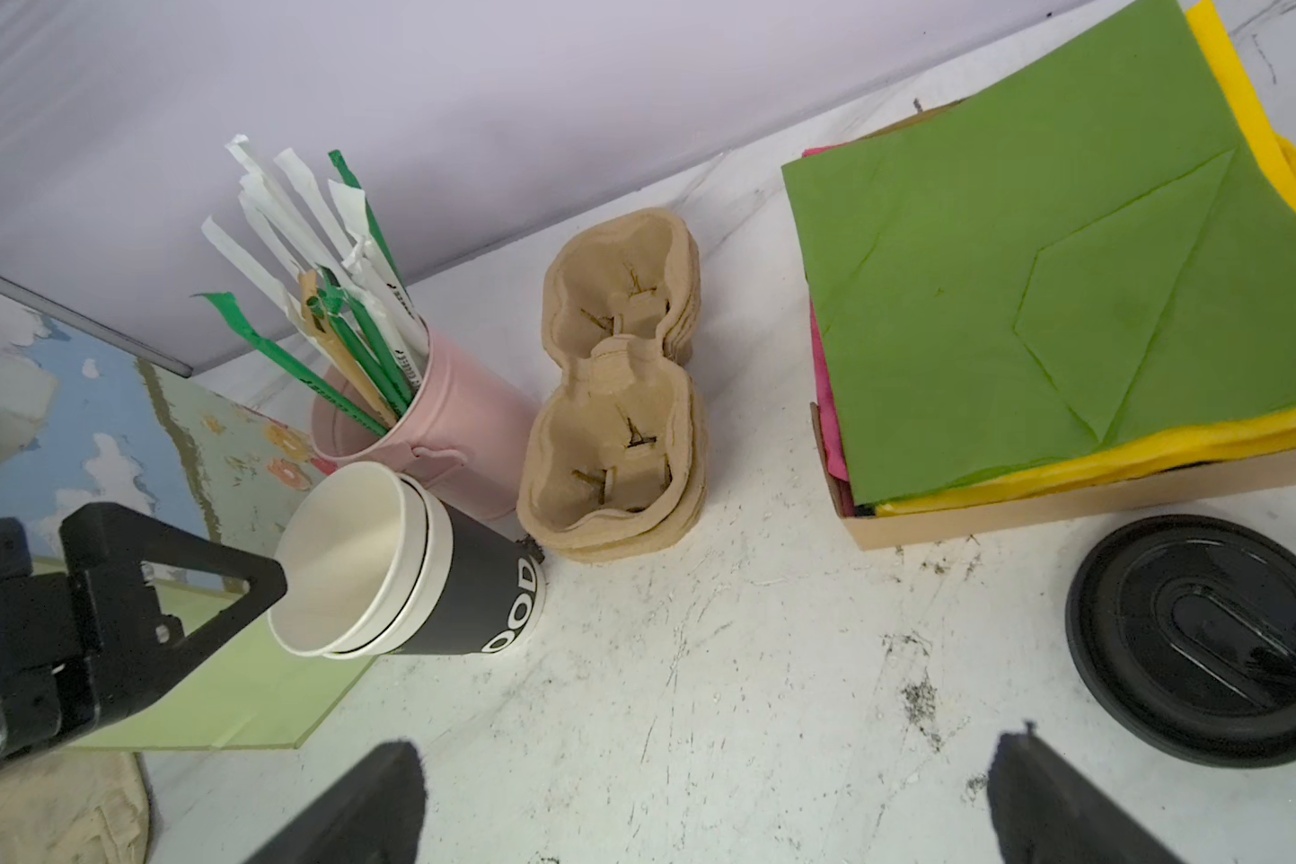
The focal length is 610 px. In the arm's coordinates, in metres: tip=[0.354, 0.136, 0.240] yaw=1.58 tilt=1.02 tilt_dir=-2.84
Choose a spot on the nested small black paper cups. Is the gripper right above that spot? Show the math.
Nested small black paper cups: pixel (480, 602)
Spot straight below the gripper: (907, 766)
Gap right in the image: about -0.198 m
Gap up in the image: about 0.075 m
Image right, in the arm's axes = (cos(yaw), sin(yaw)) = (cos(1.58), sin(1.58)) = (-0.009, 1.000)
Image up, in the arm's axes = (-sin(yaw), cos(yaw)) = (-1.000, -0.009)
Move = gap right * image right + gap up * image up = -0.198 * (-0.009, 1.000) + 0.075 * (-1.000, -0.009) = (-0.073, -0.199) m
Target = tip + move = (0.354, 0.136) + (-0.073, -0.199) = (0.281, -0.063) m
Distance to move = sqrt((-0.073)^2 + (-0.199)^2) = 0.212 m
Lined up (within 0.02 m)? 0.212 >= 0.02, so no
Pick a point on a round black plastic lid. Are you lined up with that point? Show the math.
Round black plastic lid: pixel (1210, 638)
Spot straight below the gripper: (907, 766)
Gap right in the image: about 0.121 m
Gap up in the image: about 0.039 m
Image right, in the arm's axes = (cos(yaw), sin(yaw)) = (cos(1.58), sin(1.58)) = (-0.009, 1.000)
Image up, in the arm's axes = (-sin(yaw), cos(yaw)) = (-1.000, -0.009)
Move = gap right * image right + gap up * image up = 0.121 * (-0.009, 1.000) + 0.039 * (-1.000, -0.009) = (-0.040, 0.121) m
Target = tip + move = (0.354, 0.136) + (-0.040, 0.121) = (0.314, 0.257) m
Distance to move = sqrt((-0.040)^2 + 0.121^2) = 0.127 m
Lined up (within 0.02 m)? 0.127 >= 0.02, so no
